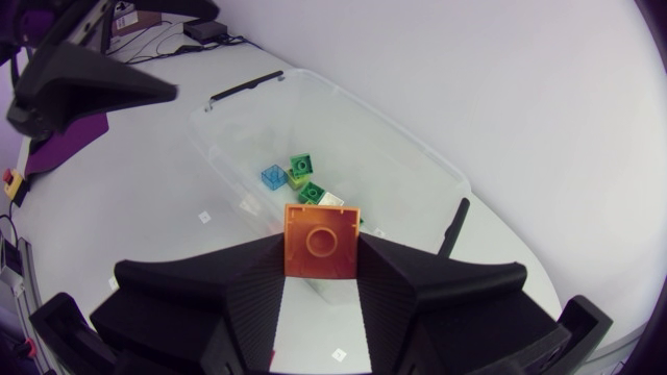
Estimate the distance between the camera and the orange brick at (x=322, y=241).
~9.5 centimeters
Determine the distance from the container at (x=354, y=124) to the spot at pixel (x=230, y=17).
~86.0 centimeters
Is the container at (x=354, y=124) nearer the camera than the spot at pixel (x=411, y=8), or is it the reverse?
the container at (x=354, y=124)
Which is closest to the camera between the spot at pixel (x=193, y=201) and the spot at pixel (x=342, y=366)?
the spot at pixel (x=342, y=366)
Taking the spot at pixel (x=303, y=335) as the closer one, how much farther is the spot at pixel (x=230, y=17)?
~50.7 centimeters
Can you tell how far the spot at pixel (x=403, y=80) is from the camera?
~49.6 centimeters
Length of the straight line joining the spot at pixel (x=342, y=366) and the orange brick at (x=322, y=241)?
~26.6 centimeters
